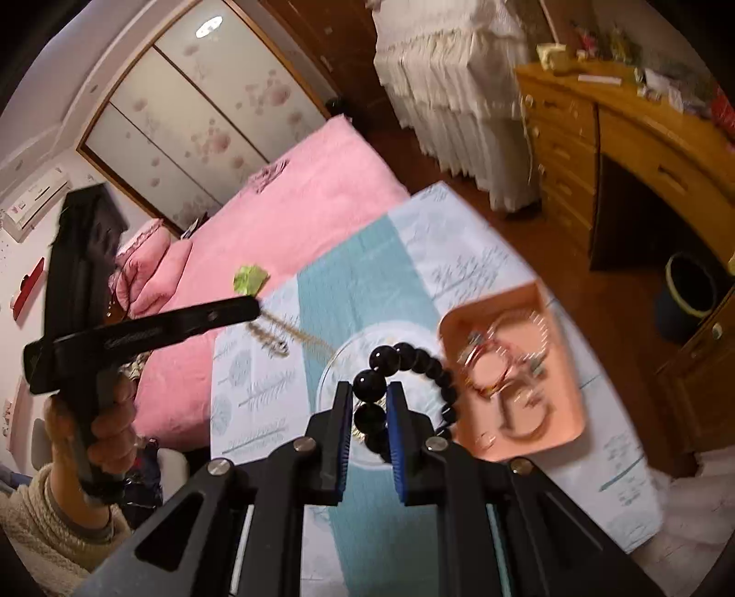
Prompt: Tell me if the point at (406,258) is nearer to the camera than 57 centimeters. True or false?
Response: True

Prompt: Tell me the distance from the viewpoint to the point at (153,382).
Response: Its depth is about 111.4 centimeters.

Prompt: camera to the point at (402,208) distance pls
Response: The depth is 52.6 centimeters.

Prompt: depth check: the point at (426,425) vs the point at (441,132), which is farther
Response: Farther: the point at (441,132)

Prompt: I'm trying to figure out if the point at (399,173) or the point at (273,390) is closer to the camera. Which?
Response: I'd say the point at (273,390).

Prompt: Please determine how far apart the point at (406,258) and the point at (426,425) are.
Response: My estimate is 38.9 centimeters.

